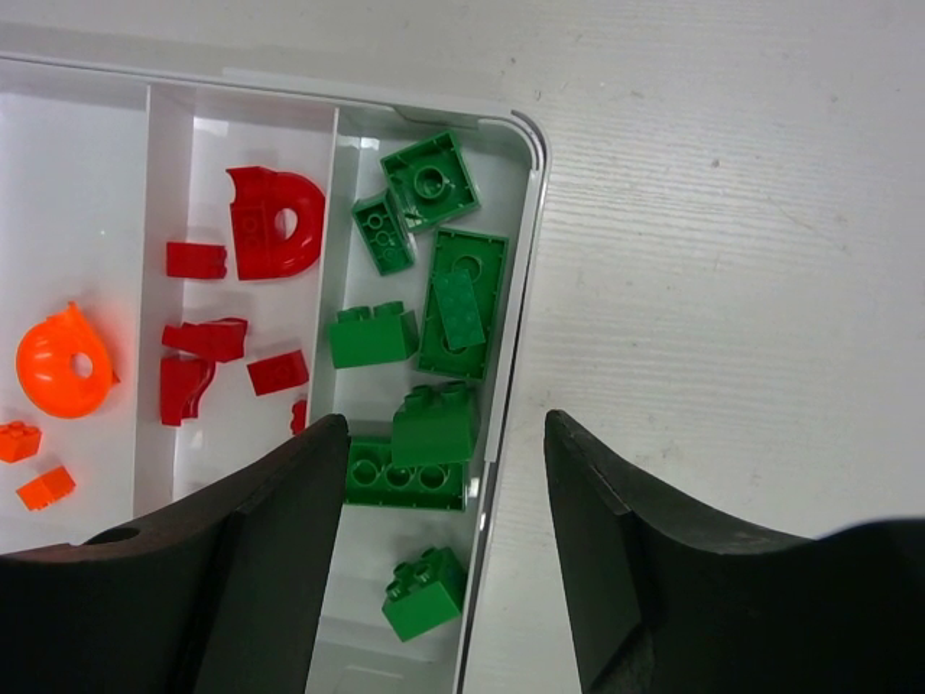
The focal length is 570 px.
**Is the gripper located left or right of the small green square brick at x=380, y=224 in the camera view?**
right

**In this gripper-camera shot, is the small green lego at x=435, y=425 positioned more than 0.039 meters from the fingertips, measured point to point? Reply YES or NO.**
YES

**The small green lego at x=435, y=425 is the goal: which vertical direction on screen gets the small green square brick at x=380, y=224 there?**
down

